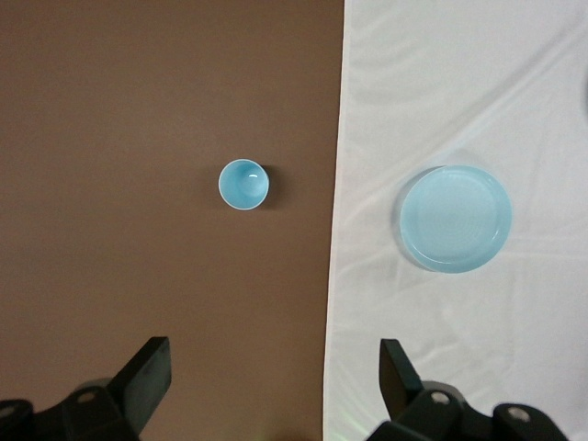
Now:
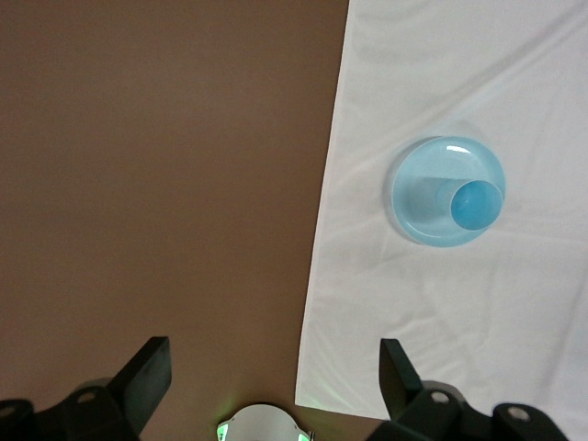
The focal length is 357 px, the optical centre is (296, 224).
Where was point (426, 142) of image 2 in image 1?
[429, 173]
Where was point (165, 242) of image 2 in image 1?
[186, 287]
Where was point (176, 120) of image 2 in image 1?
[190, 172]
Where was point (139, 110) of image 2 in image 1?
[155, 166]
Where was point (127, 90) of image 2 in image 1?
[144, 149]
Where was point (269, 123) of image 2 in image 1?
[277, 168]
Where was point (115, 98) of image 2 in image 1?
[133, 157]
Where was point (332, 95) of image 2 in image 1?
[334, 136]
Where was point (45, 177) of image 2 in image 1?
[72, 234]
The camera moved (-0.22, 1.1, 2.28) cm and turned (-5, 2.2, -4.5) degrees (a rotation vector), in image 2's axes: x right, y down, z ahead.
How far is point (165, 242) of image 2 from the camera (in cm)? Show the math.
Match in image 1: (186, 287)
Lens distortion: small
Corrected for the turn = (186, 287) rotated by (5, -2.2, 4.5) degrees = (169, 247)
Disparity in y = 247 − 242 = 5 px, too small to triangulate
Estimated depth ≈ 63.4 cm
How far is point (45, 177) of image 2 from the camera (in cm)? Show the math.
Match in image 1: (72, 234)
Lens distortion: small
Corrected for the turn = (72, 234) rotated by (5, -2.2, 4.5) degrees = (53, 184)
Disparity in x = 53 − 45 = 8 px, too small to triangulate
Estimated depth ≈ 61.3 cm
